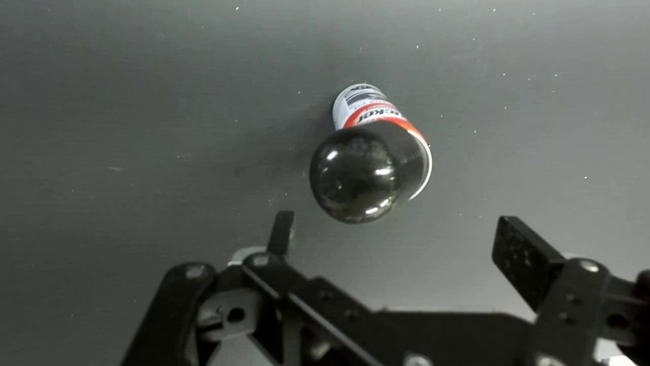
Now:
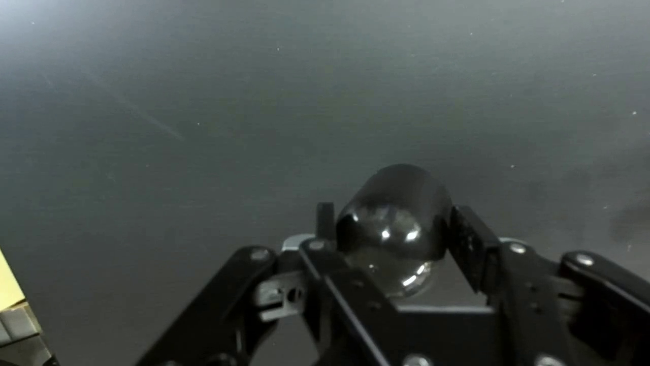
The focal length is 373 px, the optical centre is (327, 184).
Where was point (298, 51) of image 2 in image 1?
[68, 16]
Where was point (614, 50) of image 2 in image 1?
[285, 52]
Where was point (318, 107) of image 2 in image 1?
[89, 64]
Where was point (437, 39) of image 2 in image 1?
[179, 26]
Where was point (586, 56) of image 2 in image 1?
[271, 54]
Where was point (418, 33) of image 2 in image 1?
[165, 20]
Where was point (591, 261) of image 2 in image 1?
on the gripper
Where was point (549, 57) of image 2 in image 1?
[251, 51]
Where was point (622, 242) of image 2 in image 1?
[300, 171]
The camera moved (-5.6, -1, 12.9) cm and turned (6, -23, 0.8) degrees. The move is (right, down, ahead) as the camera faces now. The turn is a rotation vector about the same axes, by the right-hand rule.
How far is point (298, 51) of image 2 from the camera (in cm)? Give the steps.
Match in image 1: (68, 16)
Lens distortion: small
Without the rotation = (68, 16) rotated by (-6, 23, -0.8) degrees = (253, 86)
Shift in x = 253 − 298 = -45 px
Pixels from centre = 253 − 327 = -74 px
Depth = (focal length × move right − pixels from centre × move ahead) ÷ shift = (373 × (-5.6) − (-74) × 12.9) ÷ (-45) = (-2088.8 − (-954.6)) ÷ (-45) = -1134.2 ÷ (-45) = 25.2 cm
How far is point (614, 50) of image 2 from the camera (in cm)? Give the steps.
Match in image 1: (285, 52)
Lens distortion: small
Without the rotation = (285, 52) rotated by (-6, 23, -0.8) degrees = (435, 91)
Shift in x = 435 − 614 = -179 px
Pixels from centre = 435 − 327 = 108 px
Depth = (focal length × move right − pixels from centre × move ahead) ÷ shift = (373 × (-5.6) − 108 × 12.9) ÷ (-179) = (-2088.8 − 1393.2) ÷ (-179) = -3482 ÷ (-179) = 19.5 cm
